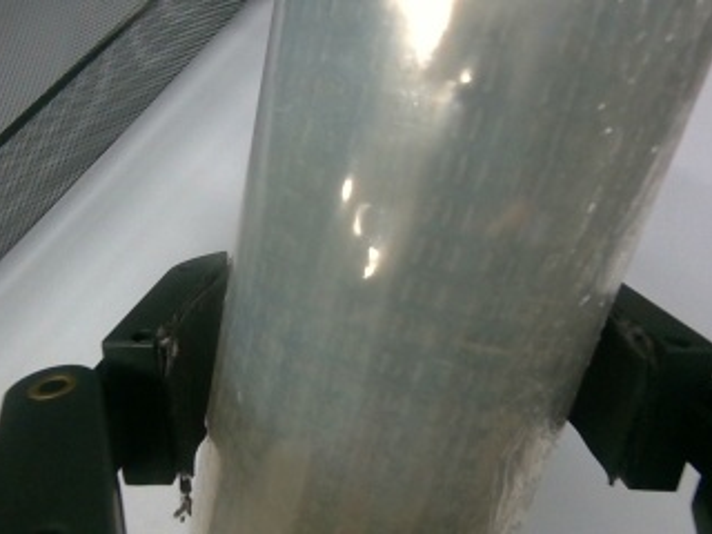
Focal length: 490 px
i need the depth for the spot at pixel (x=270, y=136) ~6.4 cm.
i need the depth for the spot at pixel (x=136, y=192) ~25.1 cm.
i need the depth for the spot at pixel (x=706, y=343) ~7.1 cm.
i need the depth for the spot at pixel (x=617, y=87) ~5.5 cm.
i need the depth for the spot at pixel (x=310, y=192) ~6.1 cm.
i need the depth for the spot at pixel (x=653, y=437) ~7.3 cm.
